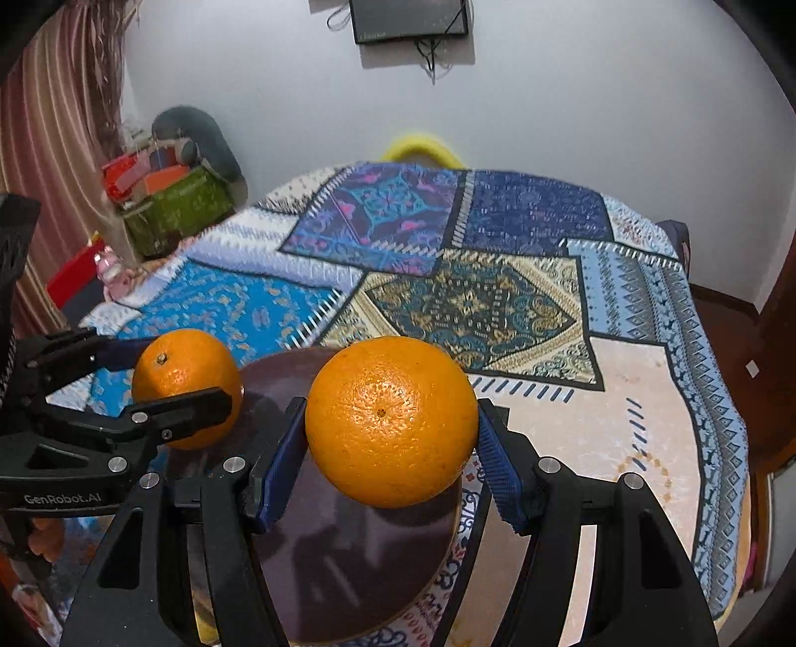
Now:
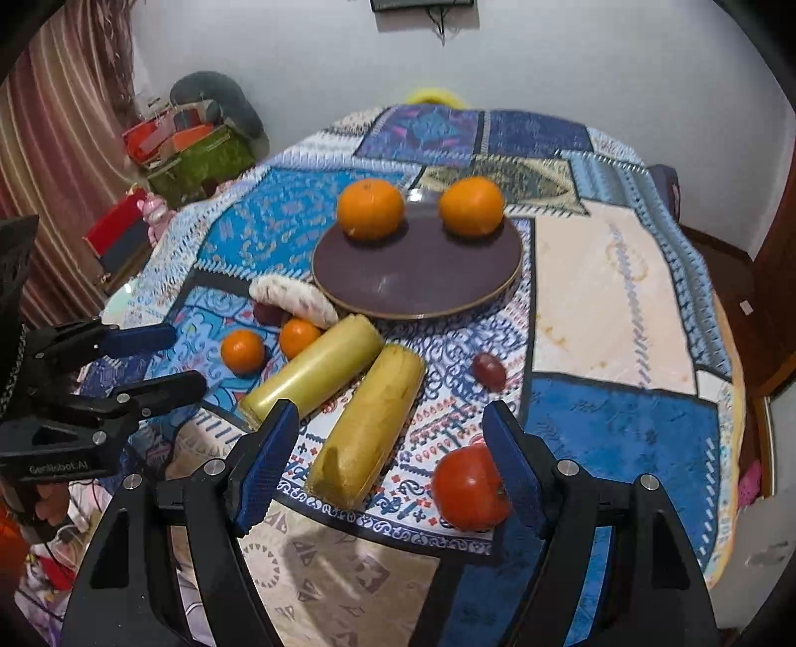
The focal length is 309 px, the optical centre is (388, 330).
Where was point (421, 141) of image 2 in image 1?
[371, 225]
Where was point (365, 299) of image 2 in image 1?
hidden
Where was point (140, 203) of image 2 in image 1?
[97, 257]
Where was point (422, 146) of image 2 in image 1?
[372, 233]
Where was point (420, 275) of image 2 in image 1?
[287, 540]
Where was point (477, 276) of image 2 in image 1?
[366, 569]
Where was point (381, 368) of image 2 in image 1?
out of view
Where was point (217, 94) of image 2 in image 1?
[195, 132]
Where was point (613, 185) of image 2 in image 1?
[638, 301]
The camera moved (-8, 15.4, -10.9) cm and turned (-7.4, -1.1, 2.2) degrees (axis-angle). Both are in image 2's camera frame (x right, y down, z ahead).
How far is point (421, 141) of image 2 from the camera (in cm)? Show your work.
Same point in image 1: (371, 225)
Lens distortion: too large to triangulate
Estimated depth ≈ 48.2 cm
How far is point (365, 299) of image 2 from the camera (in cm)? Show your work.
Same point in image 1: hidden, so can't triangulate
Estimated depth ≈ 25.2 cm
